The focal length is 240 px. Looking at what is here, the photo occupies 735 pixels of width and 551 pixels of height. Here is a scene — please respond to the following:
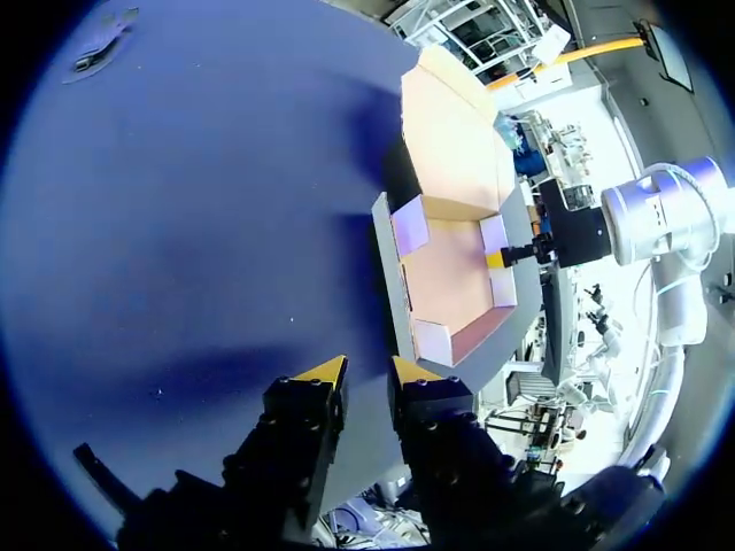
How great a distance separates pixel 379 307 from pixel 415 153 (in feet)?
0.409

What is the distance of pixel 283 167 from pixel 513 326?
458 mm

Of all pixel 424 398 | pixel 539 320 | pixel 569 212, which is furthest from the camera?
pixel 539 320

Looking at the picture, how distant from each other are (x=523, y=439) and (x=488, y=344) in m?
4.469

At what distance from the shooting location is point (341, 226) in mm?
184

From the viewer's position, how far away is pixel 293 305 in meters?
0.151

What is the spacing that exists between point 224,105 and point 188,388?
7.82 inches

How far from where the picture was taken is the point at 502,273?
1.025 feet

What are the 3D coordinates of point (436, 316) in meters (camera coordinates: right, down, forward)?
(0.069, 0.048, 0.240)

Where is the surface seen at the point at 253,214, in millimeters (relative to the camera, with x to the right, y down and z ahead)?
(-75, -36, 142)

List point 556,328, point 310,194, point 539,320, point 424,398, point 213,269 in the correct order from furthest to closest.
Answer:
point 539,320
point 556,328
point 310,194
point 213,269
point 424,398

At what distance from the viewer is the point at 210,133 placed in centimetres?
12.4

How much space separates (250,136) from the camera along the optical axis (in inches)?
5.66

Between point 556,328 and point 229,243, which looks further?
point 556,328

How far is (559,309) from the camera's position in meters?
0.978

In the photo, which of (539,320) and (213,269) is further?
(539,320)

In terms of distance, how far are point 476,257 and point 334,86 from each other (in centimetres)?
27.7

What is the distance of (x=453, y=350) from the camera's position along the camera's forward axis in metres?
0.222

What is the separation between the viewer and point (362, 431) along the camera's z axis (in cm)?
16.7

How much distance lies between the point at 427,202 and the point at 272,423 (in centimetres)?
19.5

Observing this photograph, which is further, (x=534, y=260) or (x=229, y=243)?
(x=534, y=260)

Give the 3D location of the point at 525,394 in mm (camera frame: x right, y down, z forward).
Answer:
(1286, 1034, 1499)

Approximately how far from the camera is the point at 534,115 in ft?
9.610
